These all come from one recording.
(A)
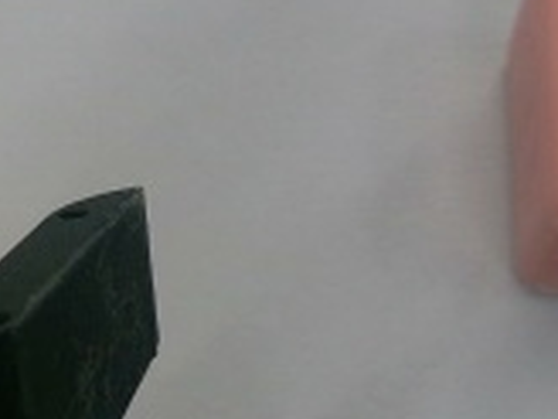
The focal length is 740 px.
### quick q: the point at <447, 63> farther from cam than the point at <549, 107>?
yes

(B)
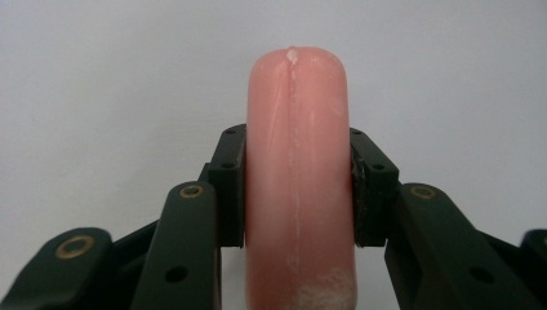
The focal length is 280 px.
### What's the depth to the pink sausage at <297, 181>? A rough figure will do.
Its depth is about 7 cm.

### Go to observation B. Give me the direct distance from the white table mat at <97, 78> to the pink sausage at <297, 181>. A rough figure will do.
I get 14 cm.

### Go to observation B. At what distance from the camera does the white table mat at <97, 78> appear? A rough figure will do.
That's 15 cm.

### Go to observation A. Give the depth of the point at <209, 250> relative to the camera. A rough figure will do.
Close to 20 cm.

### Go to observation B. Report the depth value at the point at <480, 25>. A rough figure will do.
Roughly 17 cm.

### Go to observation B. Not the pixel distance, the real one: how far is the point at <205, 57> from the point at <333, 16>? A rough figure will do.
~8 cm

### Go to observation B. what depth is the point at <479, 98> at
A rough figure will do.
16 cm or so.

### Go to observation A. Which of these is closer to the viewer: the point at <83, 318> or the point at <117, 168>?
The nearer one is the point at <83, 318>.

